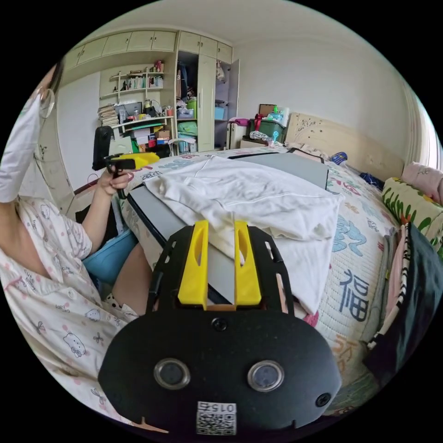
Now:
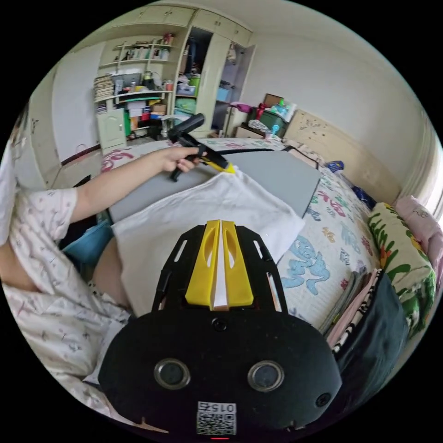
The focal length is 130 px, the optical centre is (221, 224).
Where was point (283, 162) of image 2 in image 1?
[290, 161]
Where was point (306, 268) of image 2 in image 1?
[344, 234]
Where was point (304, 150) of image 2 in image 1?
[306, 149]
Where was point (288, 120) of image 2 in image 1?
[285, 125]
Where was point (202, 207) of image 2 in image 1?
[234, 189]
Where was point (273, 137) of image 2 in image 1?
[275, 143]
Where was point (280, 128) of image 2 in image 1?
[280, 134]
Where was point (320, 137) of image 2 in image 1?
[318, 134]
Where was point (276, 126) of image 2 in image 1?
[275, 133]
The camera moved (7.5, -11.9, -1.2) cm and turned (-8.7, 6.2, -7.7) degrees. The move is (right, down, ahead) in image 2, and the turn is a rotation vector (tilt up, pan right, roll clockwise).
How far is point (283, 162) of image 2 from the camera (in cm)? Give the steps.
Same point in image 1: (290, 161)
Lens distortion: too large to triangulate
Depth by eye ≈ 107.9 cm
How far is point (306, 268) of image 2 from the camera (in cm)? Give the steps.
Same point in image 1: (344, 234)
Lens distortion: too large to triangulate
Depth by eye ≈ 38.1 cm
